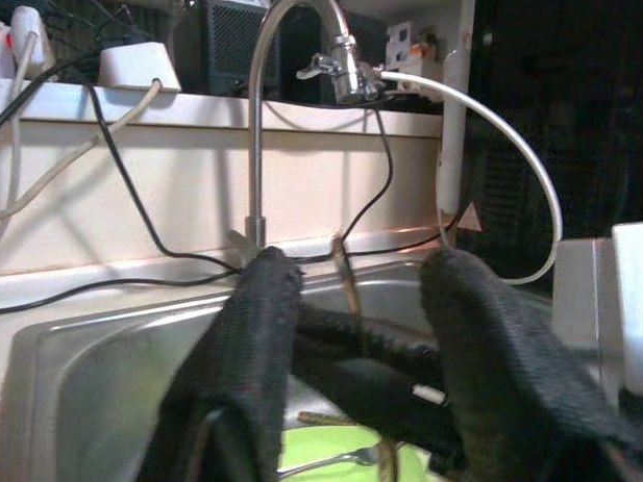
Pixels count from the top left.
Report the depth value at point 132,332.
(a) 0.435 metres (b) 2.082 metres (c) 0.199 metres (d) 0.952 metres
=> (a) 0.435 metres
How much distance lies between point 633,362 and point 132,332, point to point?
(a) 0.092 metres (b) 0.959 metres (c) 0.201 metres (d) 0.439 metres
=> (d) 0.439 metres
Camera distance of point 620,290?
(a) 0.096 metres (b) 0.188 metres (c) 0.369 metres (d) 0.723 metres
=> (a) 0.096 metres
